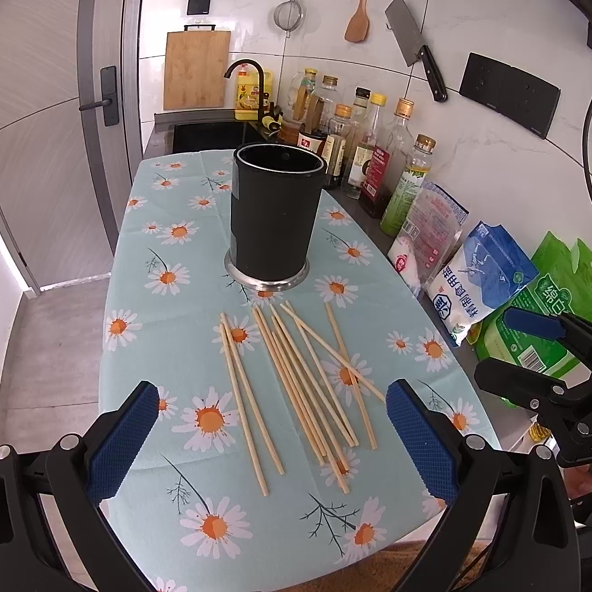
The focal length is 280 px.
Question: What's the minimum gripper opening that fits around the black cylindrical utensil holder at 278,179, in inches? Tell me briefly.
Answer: I'd put it at 3.9 inches.

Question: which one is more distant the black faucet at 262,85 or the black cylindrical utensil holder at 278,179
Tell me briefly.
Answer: The black faucet is more distant.

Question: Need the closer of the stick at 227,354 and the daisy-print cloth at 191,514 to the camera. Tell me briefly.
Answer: That would be the daisy-print cloth.

